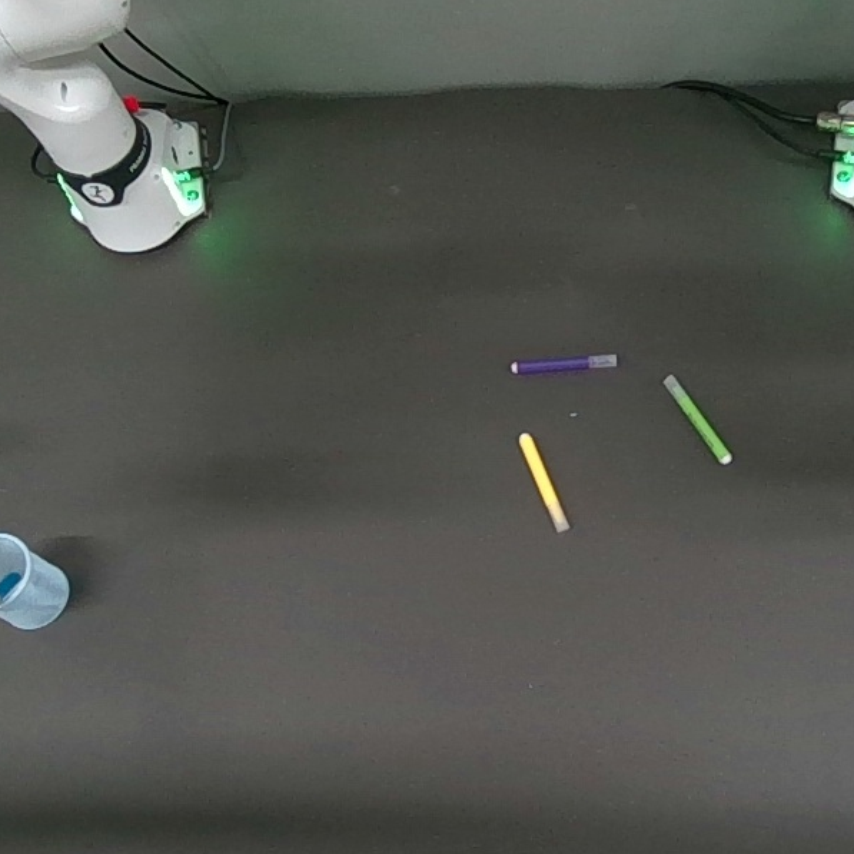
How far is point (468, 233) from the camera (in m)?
1.243
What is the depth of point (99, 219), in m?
1.215
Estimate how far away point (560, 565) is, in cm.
108.8
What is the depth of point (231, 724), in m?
1.038
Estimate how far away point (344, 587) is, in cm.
109.2
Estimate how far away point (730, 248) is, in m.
1.229
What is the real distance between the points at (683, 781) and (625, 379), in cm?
48.7
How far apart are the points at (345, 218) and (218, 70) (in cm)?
31.2
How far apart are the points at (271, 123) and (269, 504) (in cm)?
58.3
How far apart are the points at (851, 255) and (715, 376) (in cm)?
25.6
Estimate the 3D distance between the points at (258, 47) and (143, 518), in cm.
68.1
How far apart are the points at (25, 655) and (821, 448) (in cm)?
96.7
